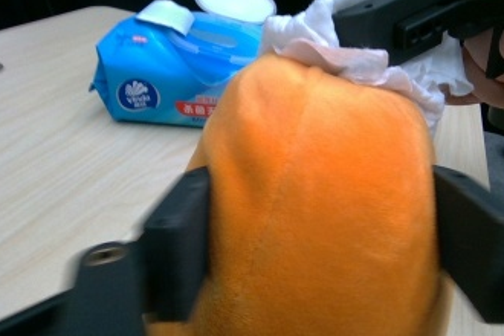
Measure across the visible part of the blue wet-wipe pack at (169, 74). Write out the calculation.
Actual span ≈ 11.0 cm
Endpoints: (157, 122), (187, 10)
Span in the image = √((187 − 157)² + (122 − 10)²) = 116 px
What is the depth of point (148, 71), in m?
0.266
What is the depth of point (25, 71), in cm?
35.6
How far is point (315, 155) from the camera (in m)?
0.074
